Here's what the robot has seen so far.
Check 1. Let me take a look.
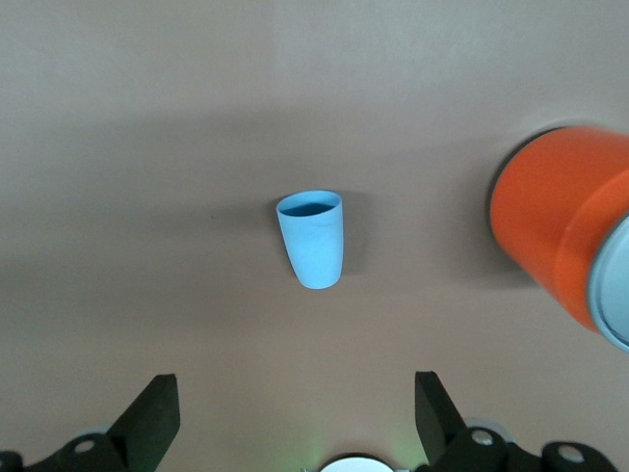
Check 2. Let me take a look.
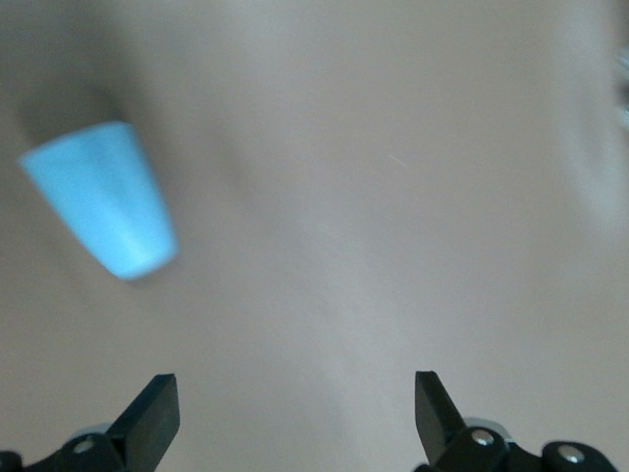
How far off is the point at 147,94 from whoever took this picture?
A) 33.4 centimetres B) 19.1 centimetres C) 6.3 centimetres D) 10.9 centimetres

A

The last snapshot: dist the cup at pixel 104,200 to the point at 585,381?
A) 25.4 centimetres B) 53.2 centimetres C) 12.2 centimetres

B

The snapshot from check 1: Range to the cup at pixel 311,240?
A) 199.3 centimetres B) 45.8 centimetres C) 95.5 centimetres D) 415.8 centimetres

B

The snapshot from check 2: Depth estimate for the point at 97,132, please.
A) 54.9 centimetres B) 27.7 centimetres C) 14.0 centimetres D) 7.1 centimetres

B

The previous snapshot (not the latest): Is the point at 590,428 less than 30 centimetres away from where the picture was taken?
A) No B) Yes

A

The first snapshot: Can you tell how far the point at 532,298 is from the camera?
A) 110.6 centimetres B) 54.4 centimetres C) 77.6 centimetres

B

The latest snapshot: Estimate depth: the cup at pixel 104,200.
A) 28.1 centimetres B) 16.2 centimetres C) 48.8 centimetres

A

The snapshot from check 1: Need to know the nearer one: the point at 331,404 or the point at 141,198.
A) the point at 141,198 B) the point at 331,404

A

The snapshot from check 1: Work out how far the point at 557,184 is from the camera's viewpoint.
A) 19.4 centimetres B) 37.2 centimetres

B

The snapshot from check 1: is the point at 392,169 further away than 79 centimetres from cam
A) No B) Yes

A

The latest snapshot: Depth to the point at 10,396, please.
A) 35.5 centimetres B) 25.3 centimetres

A

